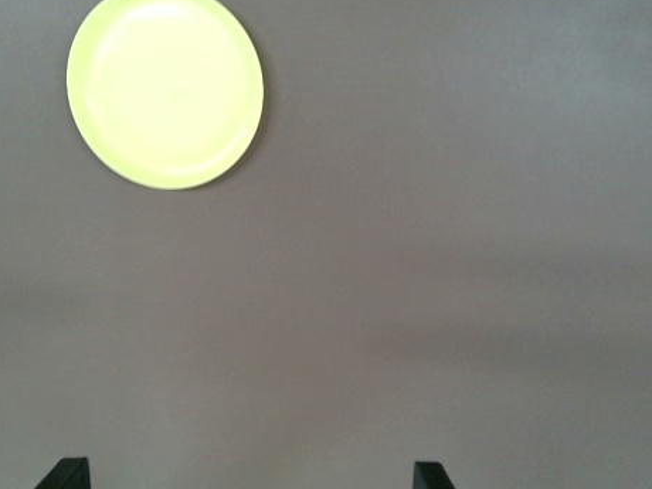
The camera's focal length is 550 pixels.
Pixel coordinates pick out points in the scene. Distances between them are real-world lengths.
<question>distance from the spot at pixel column 579, row 90 to the spot at pixel column 153, row 196? Use a full sentence.</question>
<answer>Measured in 3D, the distance from the spot at pixel column 579, row 90 to the spot at pixel column 153, row 196 is 43.4 cm.</answer>
<question>How much distance separates the camera from the spot at pixel column 579, row 90? Use a full sentence.</question>
<answer>The estimated depth of the spot at pixel column 579, row 90 from the camera is 55.5 cm.</answer>
<question>camera to the spot at pixel column 292, row 131 distance pls
Use a full sentence.</question>
<answer>The z-distance from the camera to the spot at pixel column 292, row 131 is 54.9 cm.</answer>
<question>how far apart the spot at pixel column 34, row 101 and the spot at pixel column 97, row 13
Use a full sentence.</question>
<answer>The spot at pixel column 34, row 101 and the spot at pixel column 97, row 13 are 10.8 cm apart.</answer>
<question>depth from camera for the spot at pixel column 34, row 101
Use a full sentence.</question>
<answer>Measured from the camera, the spot at pixel column 34, row 101 is 52.7 cm away.</answer>
